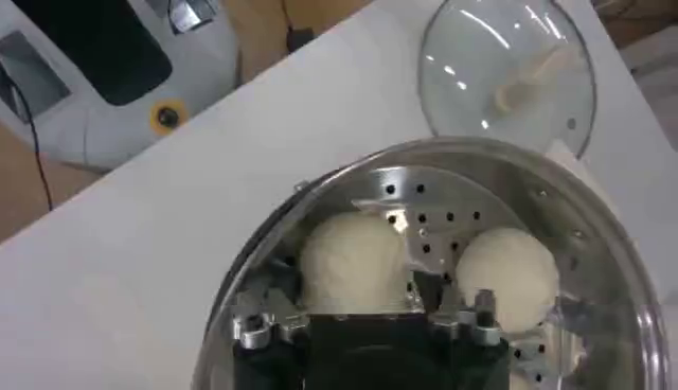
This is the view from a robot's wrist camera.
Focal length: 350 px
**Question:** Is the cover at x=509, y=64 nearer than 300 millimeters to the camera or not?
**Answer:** No.

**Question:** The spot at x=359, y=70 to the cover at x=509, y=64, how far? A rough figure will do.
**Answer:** 216 millimeters.

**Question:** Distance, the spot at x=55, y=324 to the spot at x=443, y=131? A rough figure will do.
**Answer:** 457 millimeters.

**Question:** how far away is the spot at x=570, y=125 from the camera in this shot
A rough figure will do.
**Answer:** 500 millimeters.

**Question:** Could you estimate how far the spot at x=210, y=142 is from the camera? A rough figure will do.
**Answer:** 373 millimeters.

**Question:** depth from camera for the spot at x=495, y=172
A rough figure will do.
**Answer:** 253 millimeters.

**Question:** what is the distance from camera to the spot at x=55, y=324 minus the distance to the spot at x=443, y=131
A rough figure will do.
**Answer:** -124 millimeters.

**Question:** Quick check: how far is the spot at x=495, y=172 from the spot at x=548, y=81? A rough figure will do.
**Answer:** 263 millimeters.

